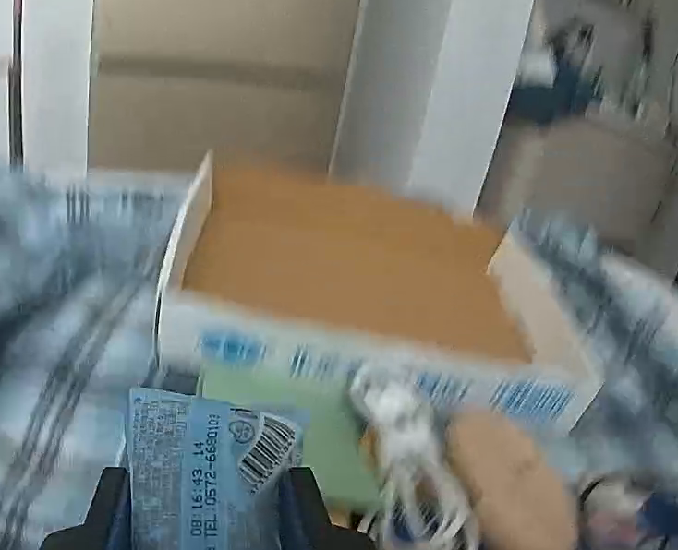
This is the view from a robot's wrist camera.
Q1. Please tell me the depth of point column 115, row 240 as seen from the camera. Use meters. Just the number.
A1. 0.348

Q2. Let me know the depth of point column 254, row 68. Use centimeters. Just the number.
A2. 109.0

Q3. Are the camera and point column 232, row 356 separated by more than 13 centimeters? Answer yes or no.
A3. yes

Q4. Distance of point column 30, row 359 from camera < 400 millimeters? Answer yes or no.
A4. yes

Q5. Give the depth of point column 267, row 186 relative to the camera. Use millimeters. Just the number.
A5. 406

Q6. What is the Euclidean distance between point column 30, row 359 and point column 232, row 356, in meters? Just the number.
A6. 0.099

